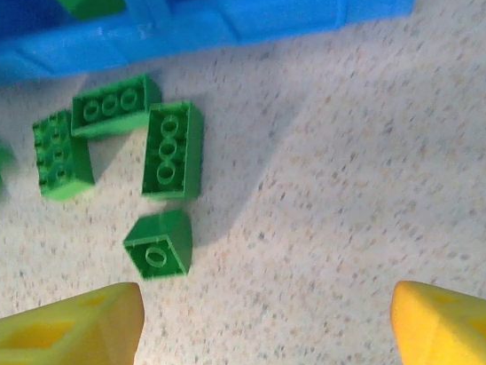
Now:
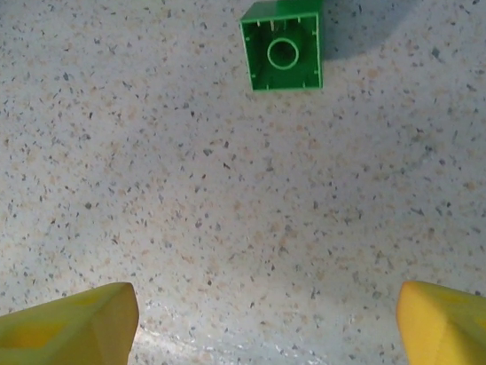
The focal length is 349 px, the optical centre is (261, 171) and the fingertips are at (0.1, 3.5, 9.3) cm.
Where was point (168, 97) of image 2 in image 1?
[93, 284]
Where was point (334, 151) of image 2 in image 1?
[205, 315]
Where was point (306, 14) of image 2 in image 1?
[161, 235]
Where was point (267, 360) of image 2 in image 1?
out of view
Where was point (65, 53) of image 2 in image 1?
[20, 256]
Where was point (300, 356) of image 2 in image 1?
out of view
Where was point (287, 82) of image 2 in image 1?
[165, 271]
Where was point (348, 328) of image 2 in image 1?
out of view
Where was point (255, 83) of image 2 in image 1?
[144, 274]
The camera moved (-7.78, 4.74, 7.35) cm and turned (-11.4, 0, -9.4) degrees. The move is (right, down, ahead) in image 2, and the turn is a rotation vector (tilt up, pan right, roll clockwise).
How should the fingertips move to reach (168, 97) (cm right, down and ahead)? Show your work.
Same point in image 1: (93, 284)
Lens distortion: small
Corrected for the turn = (93, 284) rotated by (11.4, 0, 9.4) degrees = (89, 184)
Disparity in y = 184 - 97 = 87 px
Pixels from centre = 184 - 171 = 13 px
Depth = (focal length * move down - pixels from centre * move ahead) / disparity = (349 * 4.74 - 13 * 7.35) / 87 = (1654.26 - 95.55) / 87 = 1558.71 / 87 = 17.9 cm
Right of the camera = (x - centre x) * depth / focal length = (168 - 261) * 17.9 / 349 = -4.8 cm
Down from the camera = (y - centre y) * depth / focal length = (97 - 171) * 17.9 / 349 = -3.8 cm
Offset = (right, down, depth) - fingertips = (-4.8, -3.8, 17.9) - (0.1, 3.5, 9.3) = (-4.9, -7.3, 8.6) cm
Would closing now pinch that exact spot? no
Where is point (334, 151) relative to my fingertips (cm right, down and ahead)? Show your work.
Same point in image 1: (205, 315)
Lens distortion: small
Corrected for the turn = (205, 315) rotated by (11.4, 0, 9.4) degrees = (192, 229)
Disparity in x = 192 - 334 = -142 px
Pixels from centre = 192 - 261 = -69 px
Depth = (focal length * move right - pixels from centre * move ahead) / disparity = (349 * (-7.78) - (-69) * 7.35) / (-142) = (-2715.22 - (-507.15)) / (-142) = -2208.07 / (-142) = 15.5 cm
Right of the camera = (x - centre x) * depth / focal length = (334 - 261) * 15.5 / 349 = 3.2 cm
Down from the camera = (y - centre y) * depth / focal length = (151 - 171) * 15.5 / 349 = -0.9 cm
Offset = (right, down, depth) - fingertips = (3.2, -0.9, 15.5) - (0.1, 3.5, 9.3) = (3.1, -4.4, 6.2) cm
Would closing now pinch that exact spot? no
